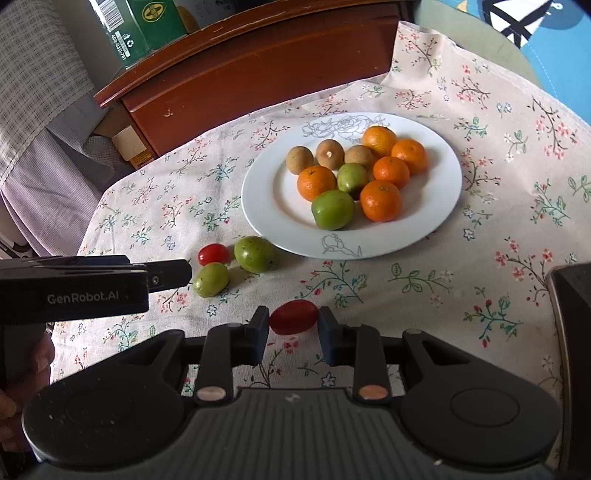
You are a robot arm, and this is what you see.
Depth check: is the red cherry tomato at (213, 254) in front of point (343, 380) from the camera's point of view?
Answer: No.
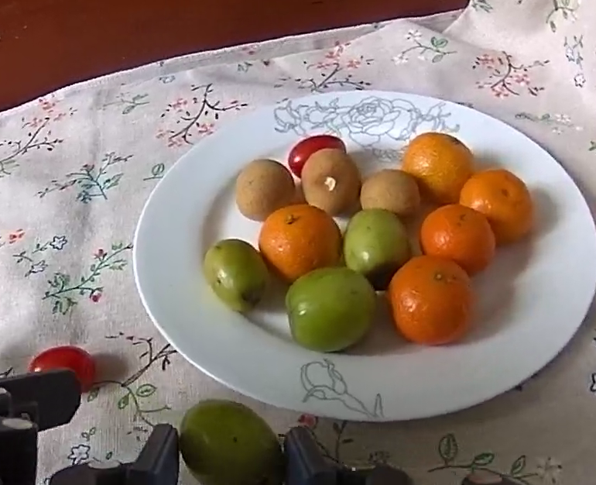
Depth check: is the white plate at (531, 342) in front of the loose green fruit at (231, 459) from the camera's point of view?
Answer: No.
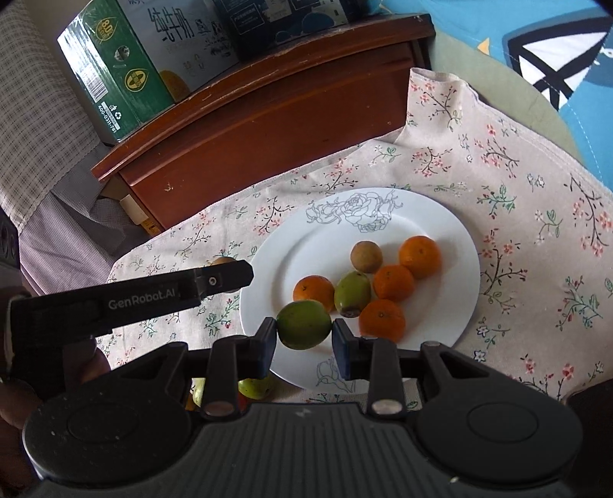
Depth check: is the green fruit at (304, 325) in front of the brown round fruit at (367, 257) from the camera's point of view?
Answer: Yes.
